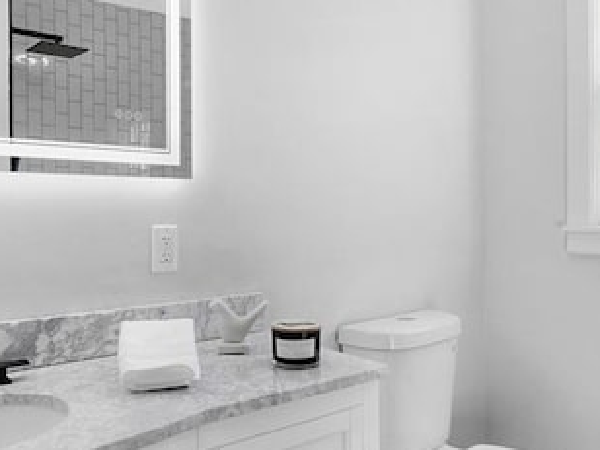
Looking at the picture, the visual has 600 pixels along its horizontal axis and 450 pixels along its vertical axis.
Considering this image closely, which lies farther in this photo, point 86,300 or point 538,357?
point 538,357

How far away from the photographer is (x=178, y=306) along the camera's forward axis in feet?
5.04

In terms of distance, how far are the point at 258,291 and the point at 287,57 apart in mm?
706

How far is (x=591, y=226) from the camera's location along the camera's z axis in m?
2.16

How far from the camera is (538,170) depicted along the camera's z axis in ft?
7.59

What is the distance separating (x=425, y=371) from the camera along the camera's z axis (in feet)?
6.25

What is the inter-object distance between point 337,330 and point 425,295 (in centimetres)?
46

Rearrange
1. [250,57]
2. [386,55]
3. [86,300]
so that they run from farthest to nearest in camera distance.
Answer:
[386,55]
[250,57]
[86,300]

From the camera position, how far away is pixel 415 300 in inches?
86.7

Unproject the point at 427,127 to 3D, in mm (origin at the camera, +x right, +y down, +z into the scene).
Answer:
(463, -361, 2259)

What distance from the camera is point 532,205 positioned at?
2.34 meters

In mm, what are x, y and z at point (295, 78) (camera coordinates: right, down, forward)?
(-20, -446, 1832)

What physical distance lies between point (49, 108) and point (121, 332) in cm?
55

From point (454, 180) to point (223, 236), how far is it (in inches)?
43.0

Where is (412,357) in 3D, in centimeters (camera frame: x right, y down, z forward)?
(34, 41, 187)

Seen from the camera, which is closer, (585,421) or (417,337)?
(417,337)

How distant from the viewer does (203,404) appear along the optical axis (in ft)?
3.51

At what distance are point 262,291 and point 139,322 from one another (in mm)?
498

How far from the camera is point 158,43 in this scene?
1.53 metres

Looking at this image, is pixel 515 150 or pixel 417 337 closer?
pixel 417 337

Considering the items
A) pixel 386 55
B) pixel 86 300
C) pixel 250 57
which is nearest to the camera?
pixel 86 300

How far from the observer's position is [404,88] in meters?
2.17

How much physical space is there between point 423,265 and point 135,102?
1232 millimetres
